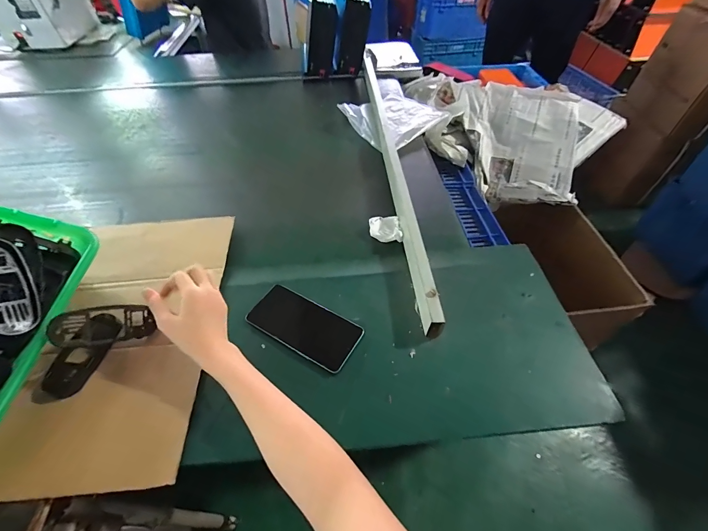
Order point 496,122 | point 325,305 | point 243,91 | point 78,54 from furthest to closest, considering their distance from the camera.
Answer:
point 78,54
point 243,91
point 496,122
point 325,305

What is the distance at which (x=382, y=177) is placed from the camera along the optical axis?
702 mm

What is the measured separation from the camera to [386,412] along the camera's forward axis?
1.284 ft

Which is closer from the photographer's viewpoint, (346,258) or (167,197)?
(346,258)

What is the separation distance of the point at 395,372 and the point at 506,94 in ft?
2.755

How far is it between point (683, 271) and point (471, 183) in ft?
3.711

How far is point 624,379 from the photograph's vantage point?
115.2 cm

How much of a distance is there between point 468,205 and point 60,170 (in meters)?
0.979

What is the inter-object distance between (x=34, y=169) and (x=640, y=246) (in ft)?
6.927

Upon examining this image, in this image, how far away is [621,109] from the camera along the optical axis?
1675mm

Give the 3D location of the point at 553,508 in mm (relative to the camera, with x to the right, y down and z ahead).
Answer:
(584, 711, 952)

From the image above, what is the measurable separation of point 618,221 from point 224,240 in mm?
1801

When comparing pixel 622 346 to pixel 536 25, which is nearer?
pixel 622 346

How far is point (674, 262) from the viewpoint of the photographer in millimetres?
1313

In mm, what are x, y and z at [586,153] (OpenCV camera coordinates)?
(612, -295, 859)

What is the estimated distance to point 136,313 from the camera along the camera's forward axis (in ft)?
1.500

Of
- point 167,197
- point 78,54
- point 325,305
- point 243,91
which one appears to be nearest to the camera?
point 325,305

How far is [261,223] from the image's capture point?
0.796 m

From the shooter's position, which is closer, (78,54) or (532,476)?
(532,476)

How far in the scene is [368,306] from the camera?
0.493m

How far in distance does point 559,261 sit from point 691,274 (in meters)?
0.863

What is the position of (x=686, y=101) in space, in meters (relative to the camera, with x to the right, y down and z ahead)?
(1.307, -0.644, 1.283)

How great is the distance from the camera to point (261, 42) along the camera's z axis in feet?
4.121
